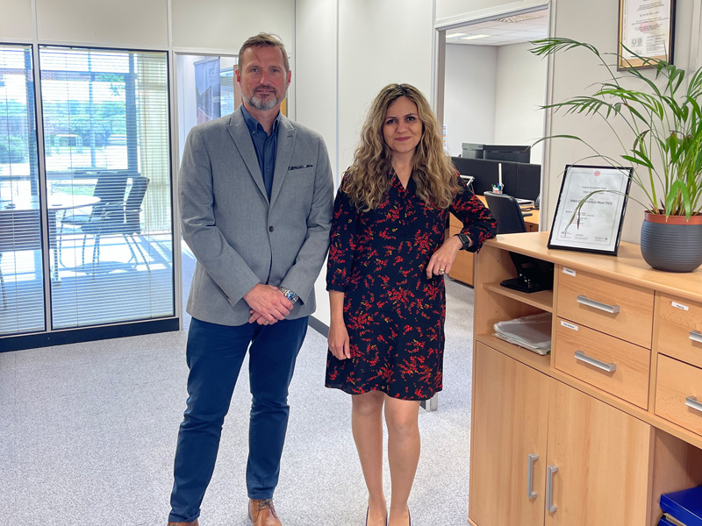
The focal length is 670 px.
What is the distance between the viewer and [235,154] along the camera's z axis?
2.04m

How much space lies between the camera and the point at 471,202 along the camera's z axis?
2.07 metres

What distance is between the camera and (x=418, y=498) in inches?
98.8

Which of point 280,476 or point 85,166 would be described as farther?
point 85,166

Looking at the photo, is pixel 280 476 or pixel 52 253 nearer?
pixel 280 476

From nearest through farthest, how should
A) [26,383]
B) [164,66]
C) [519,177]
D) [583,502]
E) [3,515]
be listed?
[583,502]
[3,515]
[26,383]
[164,66]
[519,177]

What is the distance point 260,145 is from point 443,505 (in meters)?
1.45

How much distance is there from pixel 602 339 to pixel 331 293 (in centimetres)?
77

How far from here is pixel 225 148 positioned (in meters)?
2.04

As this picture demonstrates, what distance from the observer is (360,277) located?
1.99 meters

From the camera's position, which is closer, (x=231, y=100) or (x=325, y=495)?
(x=325, y=495)

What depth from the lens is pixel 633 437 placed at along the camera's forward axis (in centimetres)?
168

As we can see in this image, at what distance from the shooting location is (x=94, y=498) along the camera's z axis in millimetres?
2484

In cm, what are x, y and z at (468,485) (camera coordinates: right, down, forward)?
(46, 87, 262)

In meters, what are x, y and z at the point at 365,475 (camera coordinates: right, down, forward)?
(0.05, 0.69, 2.18)

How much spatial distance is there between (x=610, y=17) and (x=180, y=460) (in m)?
1.96

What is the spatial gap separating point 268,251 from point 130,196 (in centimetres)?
265

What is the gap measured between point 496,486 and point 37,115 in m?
3.41

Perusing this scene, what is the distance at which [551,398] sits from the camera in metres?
1.94

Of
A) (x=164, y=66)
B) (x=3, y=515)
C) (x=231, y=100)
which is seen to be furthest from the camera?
(x=231, y=100)

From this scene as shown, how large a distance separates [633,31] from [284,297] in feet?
4.37

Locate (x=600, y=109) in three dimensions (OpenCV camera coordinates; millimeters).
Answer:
(819, -505, 2201)

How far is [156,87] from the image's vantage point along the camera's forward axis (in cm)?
432
